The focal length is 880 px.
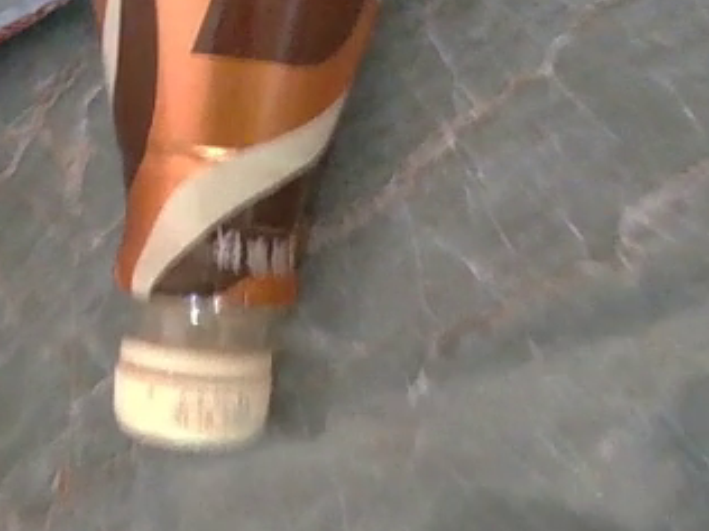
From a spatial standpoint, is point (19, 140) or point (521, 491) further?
point (19, 140)

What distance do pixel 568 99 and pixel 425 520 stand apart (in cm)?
8.9

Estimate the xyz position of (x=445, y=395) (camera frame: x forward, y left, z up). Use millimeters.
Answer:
(179, -18, -27)

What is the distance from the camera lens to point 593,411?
168 mm

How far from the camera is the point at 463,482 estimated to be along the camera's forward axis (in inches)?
6.86

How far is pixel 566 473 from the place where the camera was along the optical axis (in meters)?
0.17

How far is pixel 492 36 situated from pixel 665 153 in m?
0.04

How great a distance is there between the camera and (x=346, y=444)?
185 millimetres

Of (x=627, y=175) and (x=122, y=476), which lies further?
(x=122, y=476)

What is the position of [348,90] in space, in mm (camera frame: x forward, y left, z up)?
(180, 1, 35)

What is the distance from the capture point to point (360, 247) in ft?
0.63

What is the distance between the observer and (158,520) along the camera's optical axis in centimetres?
19.9

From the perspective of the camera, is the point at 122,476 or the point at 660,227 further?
the point at 122,476

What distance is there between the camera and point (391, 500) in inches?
7.05

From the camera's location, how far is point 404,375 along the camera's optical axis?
18.3 cm

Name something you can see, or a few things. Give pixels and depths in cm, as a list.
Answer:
- brown-label bottle (225,72): 15.8 cm

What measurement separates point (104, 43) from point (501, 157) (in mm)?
82

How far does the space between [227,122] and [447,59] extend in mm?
55
